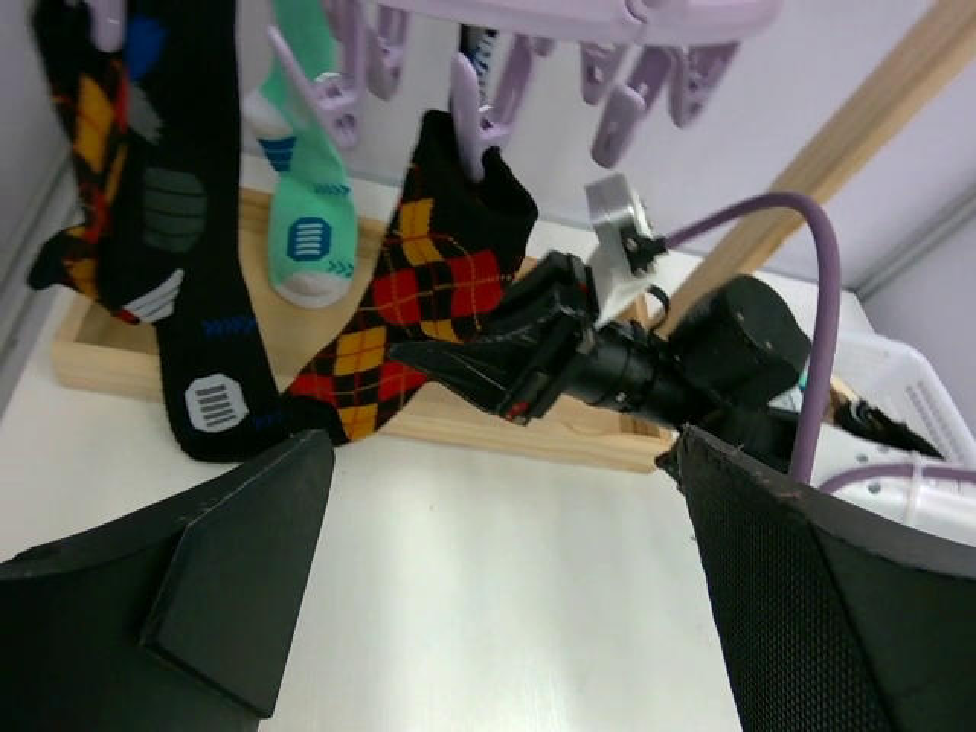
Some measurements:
<question>Which way, right or left in the camera view, would the argyle sock at [452, 252] need to slide to close the horizontal gap with the clip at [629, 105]?</question>
<answer>right</answer>
<question>Starting at the clip and applying the offset to the argyle sock at [452, 252] twice, on which side of the argyle sock at [452, 252] do you land, right or left?</question>
<answer>left</answer>
<question>If a printer prints this photo starting from its top edge, which of the argyle sock at [452, 252] or the clip gets printed first?</question>
<answer>the clip</answer>
